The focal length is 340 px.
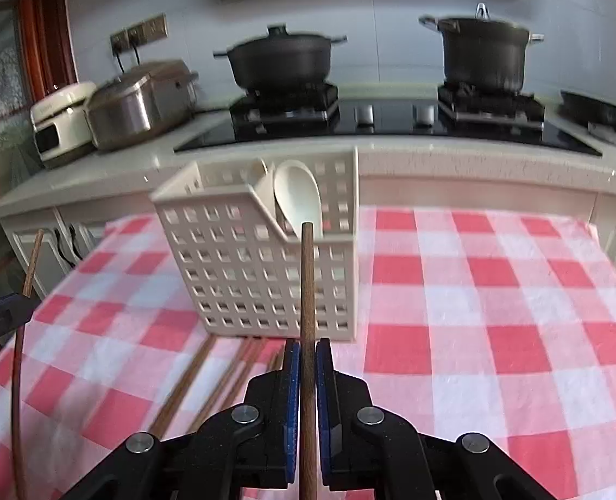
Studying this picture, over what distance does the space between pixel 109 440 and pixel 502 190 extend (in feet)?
1.87

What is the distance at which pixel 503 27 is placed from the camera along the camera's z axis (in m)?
0.47

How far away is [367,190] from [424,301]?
0.726ft

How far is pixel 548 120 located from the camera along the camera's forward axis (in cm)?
65.6

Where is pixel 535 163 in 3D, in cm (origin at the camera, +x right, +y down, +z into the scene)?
(33.0, -13.1, 39.5)

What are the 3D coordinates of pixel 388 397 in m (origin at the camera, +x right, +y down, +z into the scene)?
(0.061, 0.111, 0.232)

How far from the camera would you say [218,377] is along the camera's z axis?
0.26 m

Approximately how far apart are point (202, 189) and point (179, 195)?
8.0 centimetres

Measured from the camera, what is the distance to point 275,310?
274 millimetres

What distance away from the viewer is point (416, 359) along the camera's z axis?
0.26m

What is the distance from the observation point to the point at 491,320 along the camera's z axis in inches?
11.07

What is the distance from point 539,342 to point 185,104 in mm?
975

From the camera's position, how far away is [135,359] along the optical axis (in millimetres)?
288

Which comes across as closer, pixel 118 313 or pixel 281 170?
pixel 281 170

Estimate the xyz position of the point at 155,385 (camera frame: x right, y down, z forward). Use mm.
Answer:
(-136, 119, 260)

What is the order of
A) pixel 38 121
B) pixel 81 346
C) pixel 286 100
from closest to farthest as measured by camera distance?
pixel 81 346, pixel 286 100, pixel 38 121

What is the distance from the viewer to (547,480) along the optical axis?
0.14m

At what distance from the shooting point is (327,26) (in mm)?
845

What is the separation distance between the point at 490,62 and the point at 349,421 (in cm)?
71.0

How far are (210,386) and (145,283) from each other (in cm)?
20.6

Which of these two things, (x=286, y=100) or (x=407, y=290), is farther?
(x=286, y=100)

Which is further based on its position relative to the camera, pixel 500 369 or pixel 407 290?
pixel 407 290

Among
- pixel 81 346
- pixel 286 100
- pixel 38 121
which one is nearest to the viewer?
pixel 81 346
